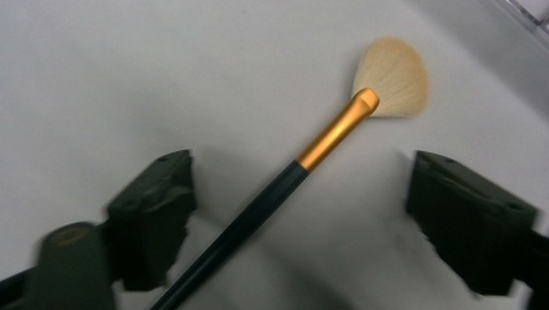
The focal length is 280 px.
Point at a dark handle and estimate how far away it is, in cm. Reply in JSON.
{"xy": [267, 202], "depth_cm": 9.7}
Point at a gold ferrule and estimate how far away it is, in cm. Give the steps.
Pixel: (360, 106)
Opposite edges: (302, 165), (374, 93)
Apparent size = sqrt((374 - 302)^2 + (165 - 93)^2) = 102 px
Physical size ≈ 3.6 cm
Depth = focal length * physical size / apparent size = 280 * 3.6 / 102 = 9.9 cm
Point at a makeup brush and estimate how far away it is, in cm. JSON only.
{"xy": [390, 87], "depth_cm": 10.2}
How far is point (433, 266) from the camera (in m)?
0.10
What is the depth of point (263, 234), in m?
0.10
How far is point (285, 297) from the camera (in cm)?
10.0
